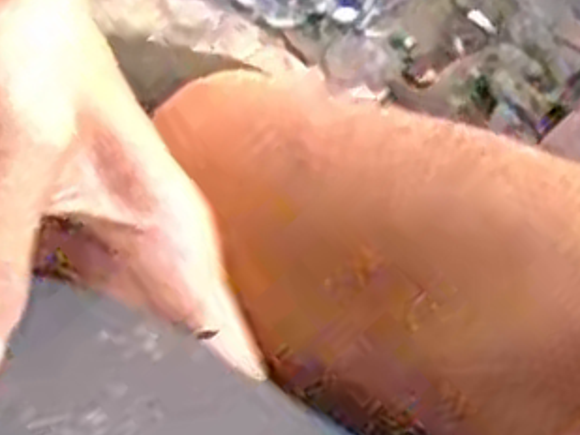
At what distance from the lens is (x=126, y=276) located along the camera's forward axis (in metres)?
0.310

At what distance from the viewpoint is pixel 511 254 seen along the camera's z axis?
0.307 m

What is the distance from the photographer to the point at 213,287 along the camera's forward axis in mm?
313

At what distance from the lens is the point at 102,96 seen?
1.024 feet

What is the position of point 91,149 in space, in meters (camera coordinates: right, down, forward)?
(-0.049, -0.017, 0.309)

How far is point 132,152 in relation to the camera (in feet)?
1.025

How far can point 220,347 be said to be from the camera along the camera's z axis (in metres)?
0.306

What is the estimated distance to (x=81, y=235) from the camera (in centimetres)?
30.9

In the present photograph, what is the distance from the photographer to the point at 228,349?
0.307 meters

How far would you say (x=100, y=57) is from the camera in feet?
1.052
